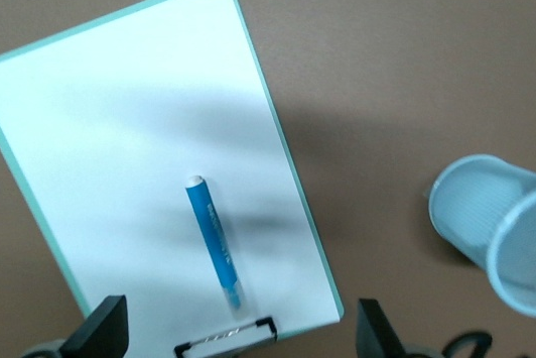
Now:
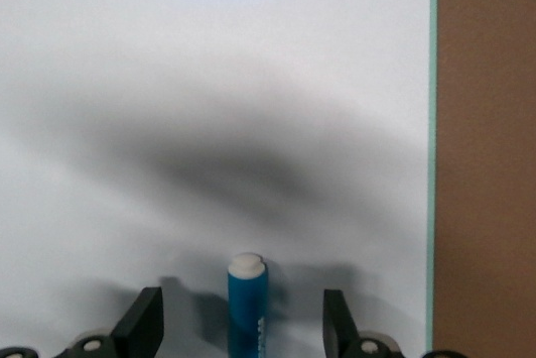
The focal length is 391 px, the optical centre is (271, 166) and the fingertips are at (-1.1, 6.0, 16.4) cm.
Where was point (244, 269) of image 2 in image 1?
[191, 182]
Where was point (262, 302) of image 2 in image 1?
[205, 196]
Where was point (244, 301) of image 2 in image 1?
[197, 198]
